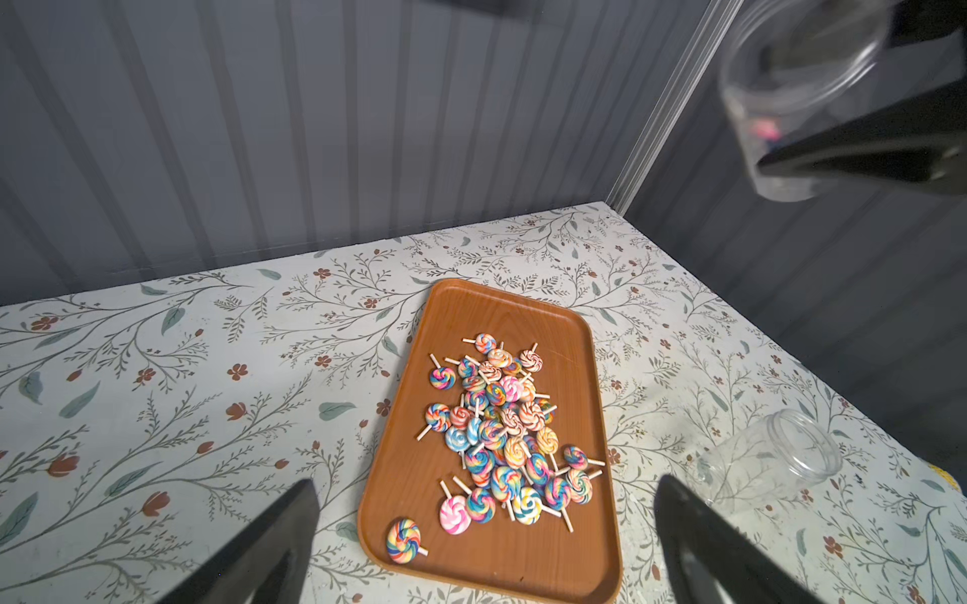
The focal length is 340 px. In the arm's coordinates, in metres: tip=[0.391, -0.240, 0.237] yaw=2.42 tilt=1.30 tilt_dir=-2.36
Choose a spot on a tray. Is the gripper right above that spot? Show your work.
Tray: pixel (502, 308)
Where the gripper would land: below the image
Offset right in the image ≈ 0.074 m
Offset up in the image ≈ 0.293 m
Image right, in the arm's axes = (cos(yaw), sin(yaw)) = (cos(2.42), sin(2.42)) = (-0.751, 0.661)
Image up, in the arm's axes = (-sin(yaw), cos(yaw)) = (-0.661, -0.751)
Move = offset right × image right + offset up × image up = 0.074 × (-0.751, 0.661) + 0.293 × (-0.661, -0.751) = (-0.249, -0.171) m
New position = tip + move = (0.391, -0.240) + (-0.249, -0.171) = (0.142, -0.411) m
Distance to move = √((-0.249)² + (-0.171)²) = 0.302 m
Lined up (within 0.02 m)? 0.302 ≥ 0.02, so no
